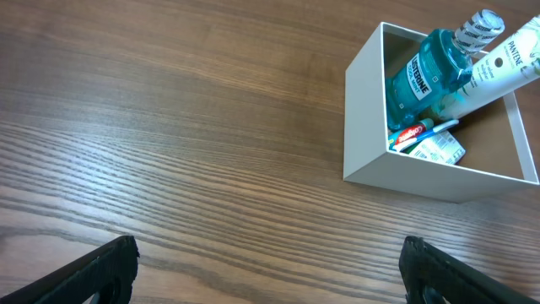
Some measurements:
I can touch the blue mouthwash bottle at (435, 73) with my fingertips by moving 188 mm right, 18 mm up and 248 mm forward.
The sideways and vertical offset from the gripper's axis to the white Pantene tube at (507, 68) is 271 mm right and 22 mm up.
The fingertips would draw even with the white Pantene tube at (507, 68) after a forward move of 251 mm.
The gap between the jaw tips and the box at (394, 176) is about 273 mm.
